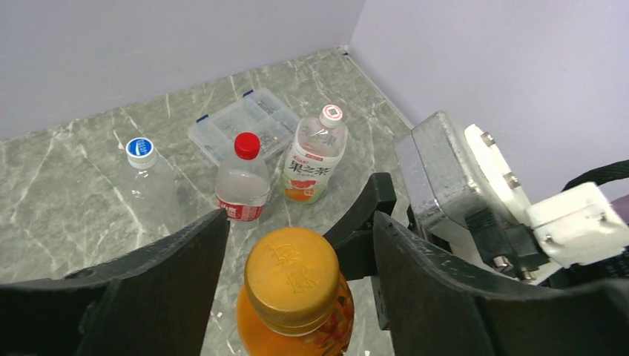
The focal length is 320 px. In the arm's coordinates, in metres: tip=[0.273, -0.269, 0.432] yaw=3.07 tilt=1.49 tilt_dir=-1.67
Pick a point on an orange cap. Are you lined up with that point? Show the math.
Orange cap: at (291, 267)
Where the gripper would land, going straight down: (237, 340)
Error right in the image ≈ -0.003 m
Error up in the image ≈ -0.024 m (measured parallel to the ground, though from here the point appears above the landing spot)
Image right, in the arm's axes = (cos(yaw), sin(yaw)) = (cos(3.07), sin(3.07)) = (-0.997, 0.072)
Image up, in the arm's axes = (-sin(yaw), cos(yaw)) = (-0.072, -0.997)
Move = error right × image right + error up × image up = -0.003 × (-0.997, 0.072) + (-0.024) × (-0.072, -0.997) = (0.005, 0.024) m
Goal = tip + move = (0.273, -0.269) + (0.005, 0.024) = (0.278, -0.245) m
Length of the move = √(0.005² + 0.024²) = 0.025 m
Lined up (within 0.02 m)? 0.025 ≥ 0.02, so no
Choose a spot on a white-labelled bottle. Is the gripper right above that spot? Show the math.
White-labelled bottle: at (243, 185)
Where the gripper would land, going straight down: (237, 340)
Error right in the image ≈ -0.027 m
Error up in the image ≈ 0.176 m
Image right, in the arm's axes = (cos(yaw), sin(yaw)) = (cos(3.07), sin(3.07)) = (-0.997, 0.072)
Image up, in the arm's axes = (-sin(yaw), cos(yaw)) = (-0.072, -0.997)
Move = error right × image right + error up × image up = -0.027 × (-0.997, 0.072) + 0.176 × (-0.072, -0.997) = (0.014, -0.177) m
Goal = tip + move = (0.273, -0.269) + (0.014, -0.177) = (0.287, -0.446) m
Length of the move = √(0.014² + (-0.177)²) = 0.178 m
Lined up (within 0.02 m)? 0.178 ≥ 0.02, so no
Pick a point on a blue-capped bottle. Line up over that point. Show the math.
Blue-capped bottle: at (149, 194)
Where the gripper would land, going straight down: (237, 340)
Error right in the image ≈ -0.143 m
Error up in the image ≈ 0.145 m
Image right, in the arm's axes = (cos(yaw), sin(yaw)) = (cos(3.07), sin(3.07)) = (-0.997, 0.072)
Image up, in the arm's axes = (-sin(yaw), cos(yaw)) = (-0.072, -0.997)
Move = error right × image right + error up × image up = -0.143 × (-0.997, 0.072) + 0.145 × (-0.072, -0.997) = (0.132, -0.155) m
Goal = tip + move = (0.273, -0.269) + (0.132, -0.155) = (0.405, -0.424) m
Length of the move = √(0.132² + (-0.155)²) = 0.204 m
Lined up to begin with (within 0.02 m)? 0.204 ≥ 0.02, so no
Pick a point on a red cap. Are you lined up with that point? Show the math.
Red cap: at (248, 141)
Where the gripper would land, going straight down: (237, 340)
Error right in the image ≈ -0.030 m (measured parallel to the ground, though from here the point appears right of the landing spot)
Error up in the image ≈ 0.190 m
Image right, in the arm's axes = (cos(yaw), sin(yaw)) = (cos(3.07), sin(3.07)) = (-0.997, 0.072)
Image up, in the arm's axes = (-sin(yaw), cos(yaw)) = (-0.072, -0.997)
Move = error right × image right + error up × image up = -0.030 × (-0.997, 0.072) + 0.190 × (-0.072, -0.997) = (0.016, -0.192) m
Goal = tip + move = (0.273, -0.269) + (0.016, -0.192) = (0.289, -0.461) m
Length of the move = √(0.016² + (-0.192)²) = 0.193 m
Lined up (within 0.02 m)? 0.193 ≥ 0.02, so no
